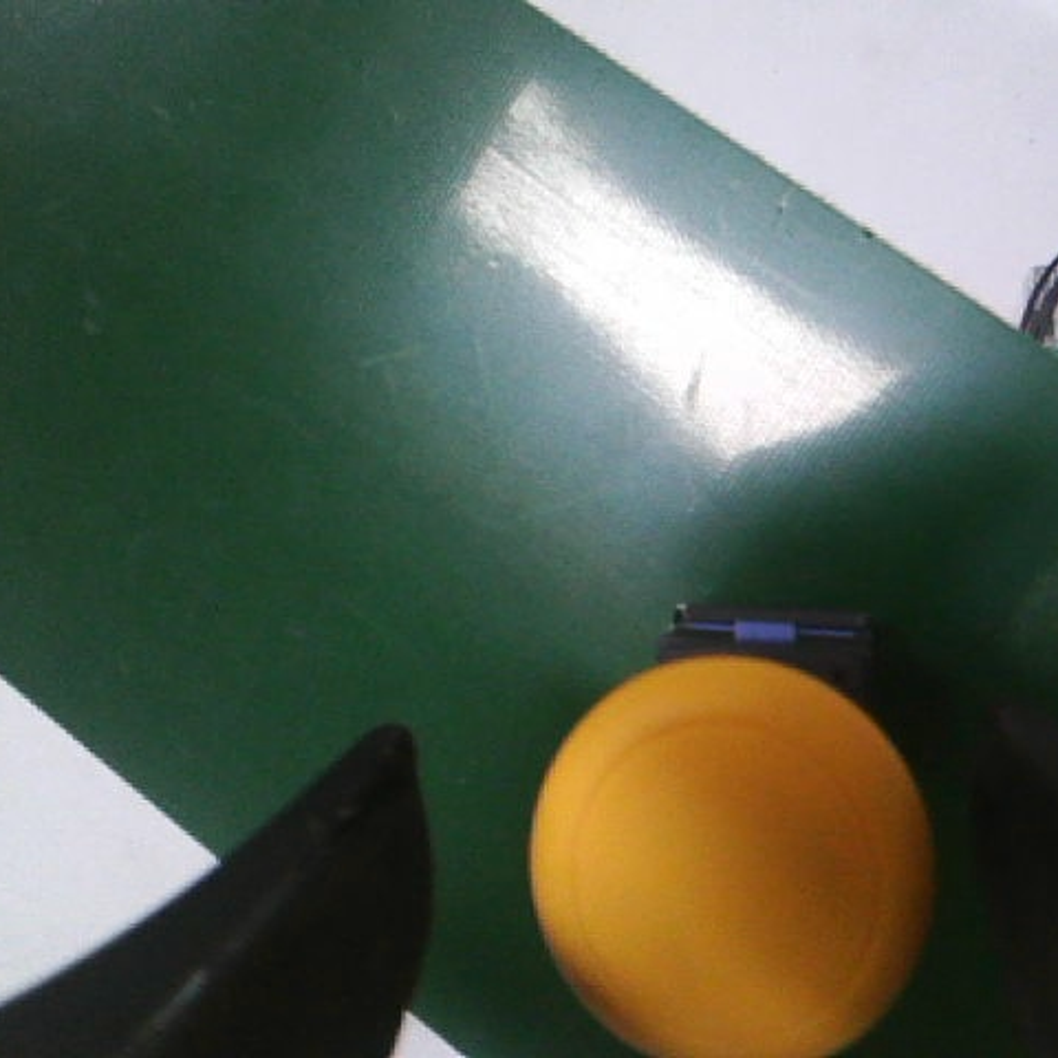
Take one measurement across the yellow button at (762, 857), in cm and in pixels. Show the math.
Physical size ≈ 3.9 cm
Edge pixels: (532, 857), (931, 857)
Size in pixels = 931 - 532 = 399 px
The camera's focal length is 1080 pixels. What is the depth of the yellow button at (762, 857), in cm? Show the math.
Depth = focal length * physical size / size in pixels = 1080 * 3.9 / 399 = 10.6 cm
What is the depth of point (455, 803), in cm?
18.1
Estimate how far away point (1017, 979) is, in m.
0.104
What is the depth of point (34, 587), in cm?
19.2
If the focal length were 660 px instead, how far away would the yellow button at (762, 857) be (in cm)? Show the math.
Depth = focal length * physical size / size in pixels = 660 * 3.9 / 399 = 6.5 cm
